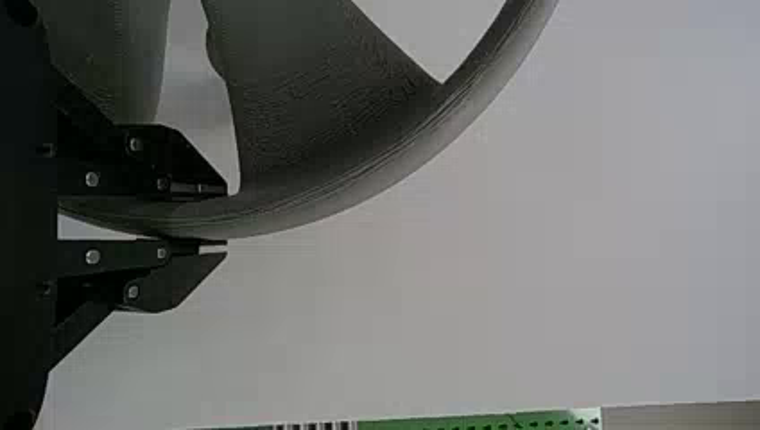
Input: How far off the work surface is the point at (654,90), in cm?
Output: 0.0 cm
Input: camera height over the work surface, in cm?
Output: 34.0 cm
